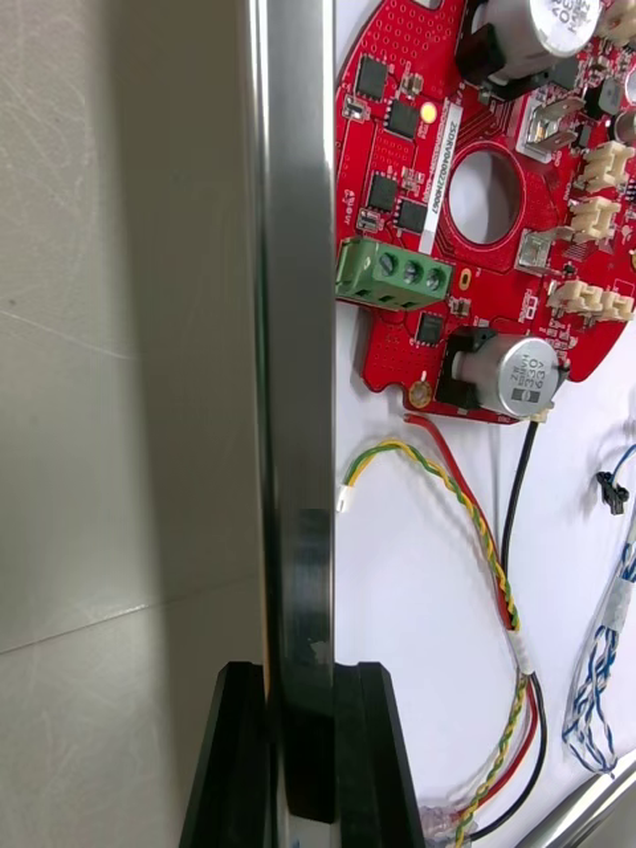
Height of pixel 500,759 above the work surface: 0.0 inches
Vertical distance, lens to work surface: 4.0 inches
